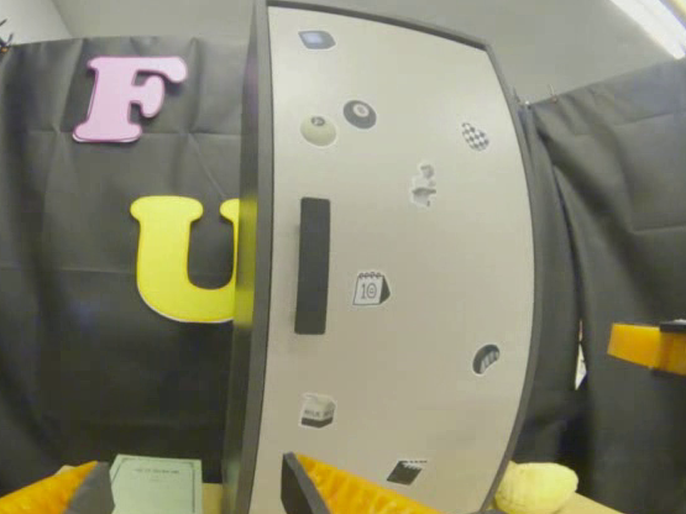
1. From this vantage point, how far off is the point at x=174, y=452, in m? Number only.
0.756
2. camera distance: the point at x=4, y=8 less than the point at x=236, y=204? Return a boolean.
False
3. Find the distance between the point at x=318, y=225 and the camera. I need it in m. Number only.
0.432
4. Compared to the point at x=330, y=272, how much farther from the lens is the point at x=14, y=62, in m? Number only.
0.320
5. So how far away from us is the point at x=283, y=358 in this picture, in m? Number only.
0.408
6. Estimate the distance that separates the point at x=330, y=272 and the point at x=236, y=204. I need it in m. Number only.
0.545
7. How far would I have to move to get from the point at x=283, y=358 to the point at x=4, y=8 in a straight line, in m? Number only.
2.385
